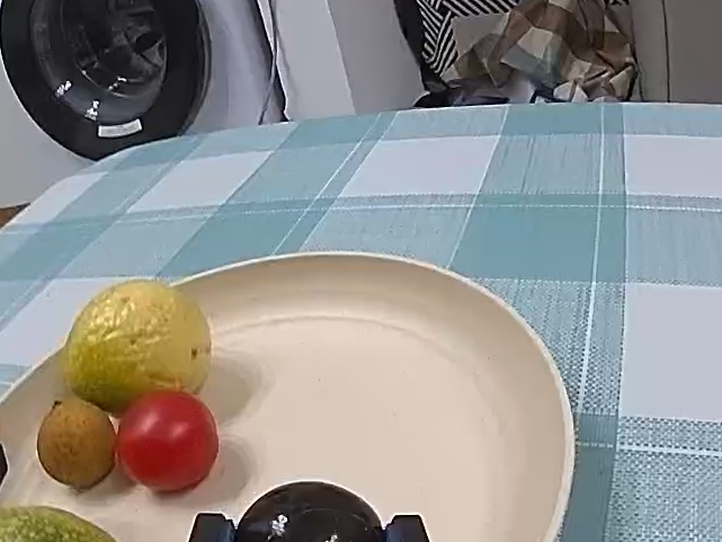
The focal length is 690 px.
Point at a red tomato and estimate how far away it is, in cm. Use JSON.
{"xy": [170, 428], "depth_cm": 20.2}
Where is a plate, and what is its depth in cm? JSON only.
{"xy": [395, 382], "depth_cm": 22.6}
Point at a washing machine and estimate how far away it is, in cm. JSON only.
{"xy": [176, 62], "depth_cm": 112.1}
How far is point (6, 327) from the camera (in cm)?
35.0
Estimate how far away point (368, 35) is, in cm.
123.2
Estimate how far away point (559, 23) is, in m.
1.235
